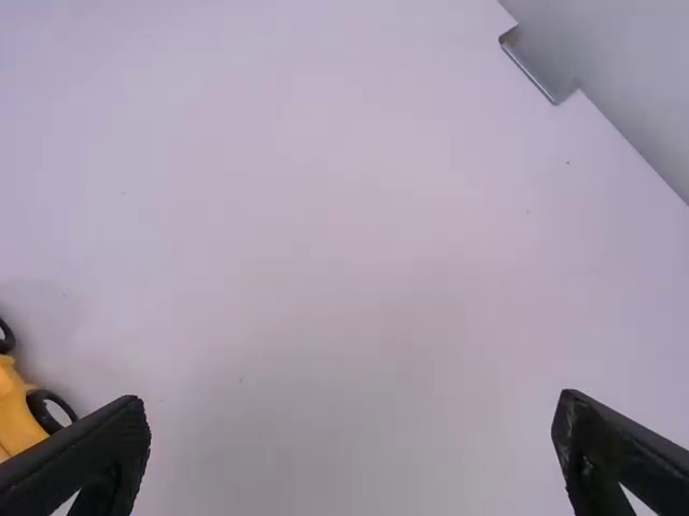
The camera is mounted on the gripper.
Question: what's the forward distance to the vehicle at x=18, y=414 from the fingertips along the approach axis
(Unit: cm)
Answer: 4.4 cm.

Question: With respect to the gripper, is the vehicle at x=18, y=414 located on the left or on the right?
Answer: Left.

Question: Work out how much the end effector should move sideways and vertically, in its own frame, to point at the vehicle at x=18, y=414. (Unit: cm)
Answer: 12.2 cm to the left; 4.5 cm down.

